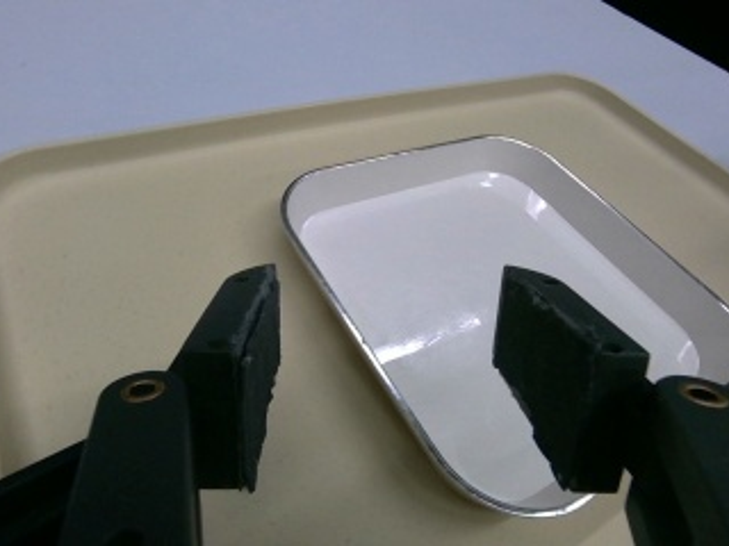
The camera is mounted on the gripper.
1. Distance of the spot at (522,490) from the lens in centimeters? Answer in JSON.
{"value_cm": 16.0}
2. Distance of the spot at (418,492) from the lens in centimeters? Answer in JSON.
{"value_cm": 15.2}
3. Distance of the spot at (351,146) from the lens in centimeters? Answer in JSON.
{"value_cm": 26.1}
